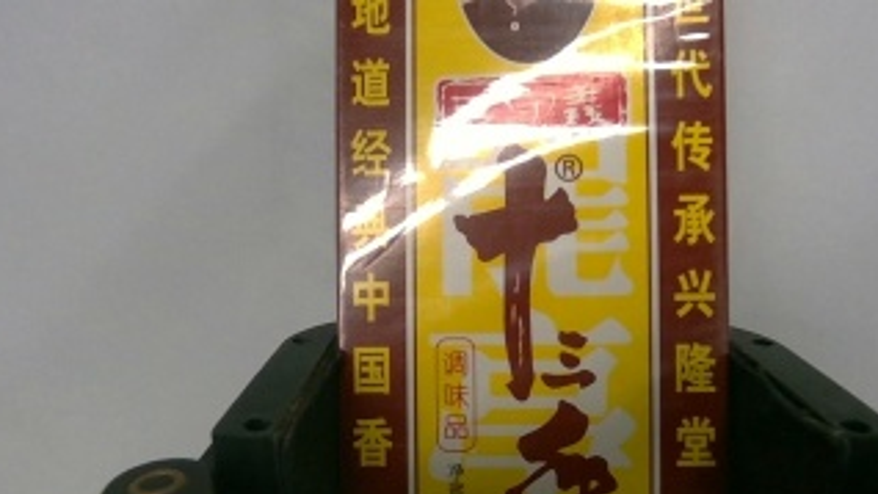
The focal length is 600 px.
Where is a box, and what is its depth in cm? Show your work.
Location: (537, 318)
Endpoints: (340, 285), (724, 285)
Size in the image = 724 - 340 = 384 px
True size: about 5.1 cm
Depth = focal length * true size / size in the image = 600 * 5.1 / 384 = 8.0 cm
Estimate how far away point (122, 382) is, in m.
0.129
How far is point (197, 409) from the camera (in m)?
0.126
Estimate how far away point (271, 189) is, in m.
0.124
